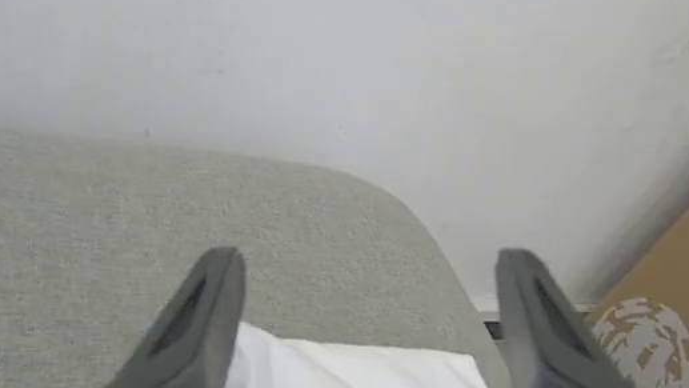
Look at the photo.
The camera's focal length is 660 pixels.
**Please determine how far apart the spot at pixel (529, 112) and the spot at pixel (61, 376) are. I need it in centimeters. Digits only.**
47.9

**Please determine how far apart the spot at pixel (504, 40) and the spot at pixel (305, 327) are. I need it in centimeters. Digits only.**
34.9

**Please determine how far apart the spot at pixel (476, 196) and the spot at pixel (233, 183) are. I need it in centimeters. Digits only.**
31.3

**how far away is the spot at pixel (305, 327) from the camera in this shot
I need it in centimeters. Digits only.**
32.4

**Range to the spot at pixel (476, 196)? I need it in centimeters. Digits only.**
66.0

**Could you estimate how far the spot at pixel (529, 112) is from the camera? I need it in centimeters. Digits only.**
61.3

